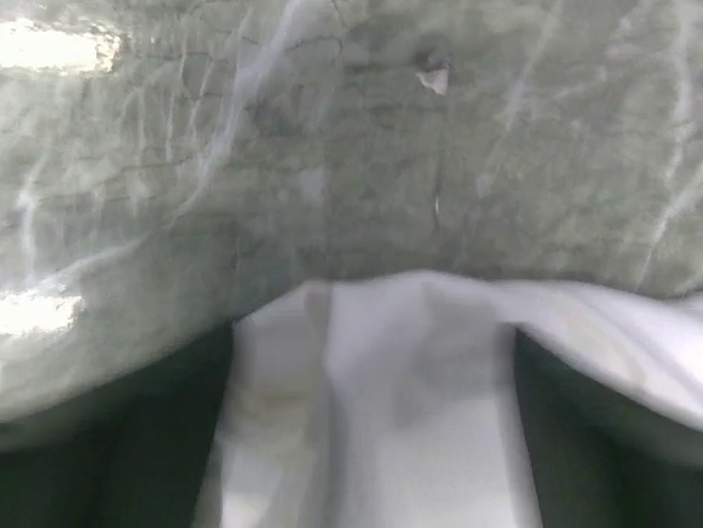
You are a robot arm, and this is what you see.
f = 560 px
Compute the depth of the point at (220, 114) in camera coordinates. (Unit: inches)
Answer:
5.8
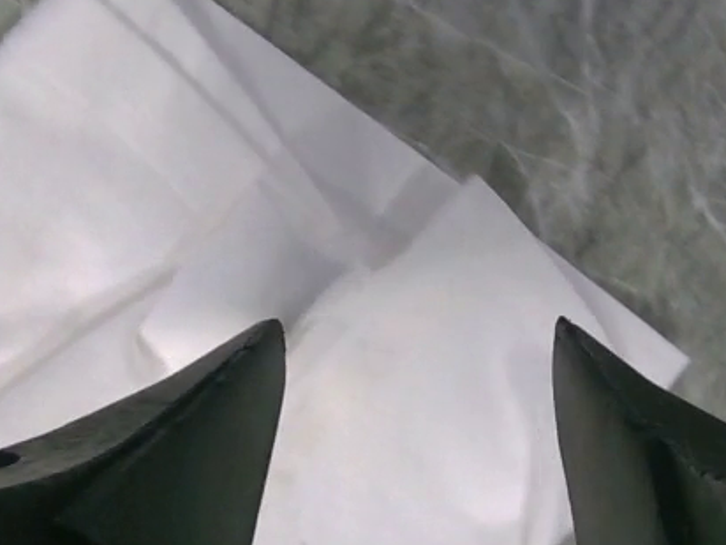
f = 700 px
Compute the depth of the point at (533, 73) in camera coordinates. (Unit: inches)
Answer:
7.7
